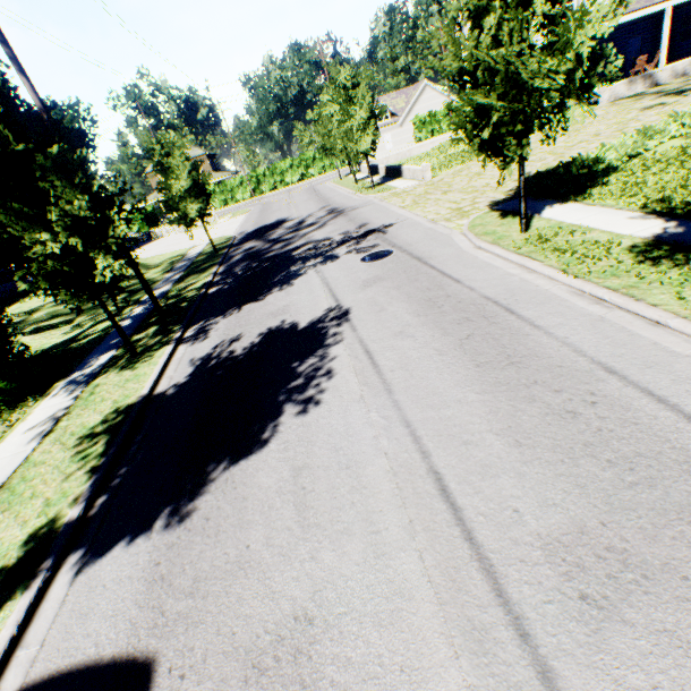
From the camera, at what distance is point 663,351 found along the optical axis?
4.85m

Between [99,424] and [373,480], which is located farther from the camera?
[99,424]

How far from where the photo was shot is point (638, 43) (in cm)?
2613

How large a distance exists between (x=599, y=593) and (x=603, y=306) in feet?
15.5

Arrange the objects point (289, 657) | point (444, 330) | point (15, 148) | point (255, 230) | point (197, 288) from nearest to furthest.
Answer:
1. point (289, 657)
2. point (444, 330)
3. point (15, 148)
4. point (197, 288)
5. point (255, 230)

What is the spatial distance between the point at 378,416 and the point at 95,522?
14.0 ft

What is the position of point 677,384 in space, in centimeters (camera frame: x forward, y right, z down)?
(434, 391, 46)

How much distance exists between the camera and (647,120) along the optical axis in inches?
583

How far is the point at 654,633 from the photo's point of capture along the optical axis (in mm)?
2577

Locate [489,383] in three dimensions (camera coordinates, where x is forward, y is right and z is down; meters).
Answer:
(5.22, 2.06, 0.54)

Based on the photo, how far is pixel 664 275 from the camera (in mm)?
6142

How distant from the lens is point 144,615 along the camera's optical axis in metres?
3.69

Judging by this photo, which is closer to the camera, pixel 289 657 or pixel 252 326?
pixel 289 657

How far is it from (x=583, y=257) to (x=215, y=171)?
225ft

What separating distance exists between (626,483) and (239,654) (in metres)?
3.89

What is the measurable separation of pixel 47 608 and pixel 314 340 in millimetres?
5661

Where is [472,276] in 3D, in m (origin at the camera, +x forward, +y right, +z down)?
(8.48, 2.95, -1.60)

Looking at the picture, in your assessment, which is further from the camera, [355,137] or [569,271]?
[355,137]

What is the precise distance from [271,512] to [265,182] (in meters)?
54.3

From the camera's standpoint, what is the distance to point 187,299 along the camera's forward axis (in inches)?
536

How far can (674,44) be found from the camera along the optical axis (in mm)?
25843

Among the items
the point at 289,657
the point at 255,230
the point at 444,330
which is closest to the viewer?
the point at 289,657

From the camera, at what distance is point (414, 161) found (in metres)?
32.1
